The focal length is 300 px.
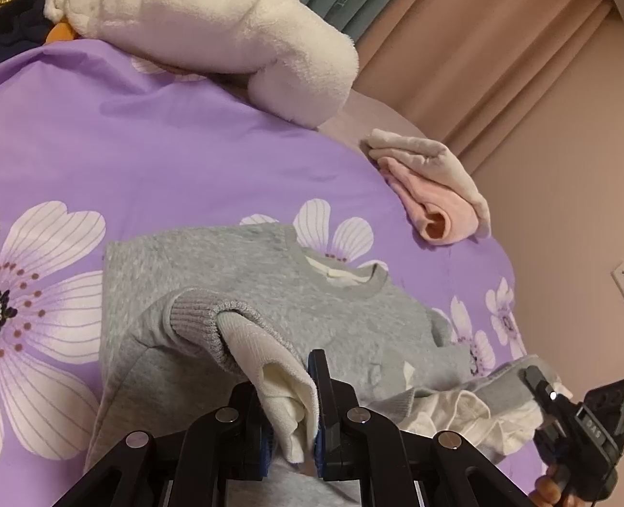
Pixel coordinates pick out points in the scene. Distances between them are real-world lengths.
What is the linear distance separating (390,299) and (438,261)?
0.610 feet

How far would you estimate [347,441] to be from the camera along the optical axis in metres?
0.068

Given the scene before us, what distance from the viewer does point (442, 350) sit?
0.356 metres

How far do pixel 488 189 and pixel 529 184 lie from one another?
9.70 inches

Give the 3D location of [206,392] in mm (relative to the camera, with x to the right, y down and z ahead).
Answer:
(-56, 73, 138)

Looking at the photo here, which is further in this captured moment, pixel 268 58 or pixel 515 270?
pixel 515 270

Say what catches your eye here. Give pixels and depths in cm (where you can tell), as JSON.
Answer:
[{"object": "big white plush toy", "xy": [212, 25]}, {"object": "small grey sweatshirt", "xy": [337, 309], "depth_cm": 30.8}, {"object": "purple flowered bedspread", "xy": [154, 155], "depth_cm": 29.5}]

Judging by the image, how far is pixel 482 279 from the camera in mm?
612

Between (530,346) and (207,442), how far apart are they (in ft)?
4.198

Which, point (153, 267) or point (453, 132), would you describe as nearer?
point (153, 267)

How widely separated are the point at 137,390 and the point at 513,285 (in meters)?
0.908

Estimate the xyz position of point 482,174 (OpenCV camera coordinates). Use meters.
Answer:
(0.915, -0.445, 1.372)

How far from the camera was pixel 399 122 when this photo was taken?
102.0 centimetres

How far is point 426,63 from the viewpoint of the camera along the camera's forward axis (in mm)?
1001

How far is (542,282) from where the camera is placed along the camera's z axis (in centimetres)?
95.1

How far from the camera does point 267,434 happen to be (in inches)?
2.77

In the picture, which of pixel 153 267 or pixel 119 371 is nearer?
pixel 119 371

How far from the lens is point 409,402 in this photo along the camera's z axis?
162 millimetres
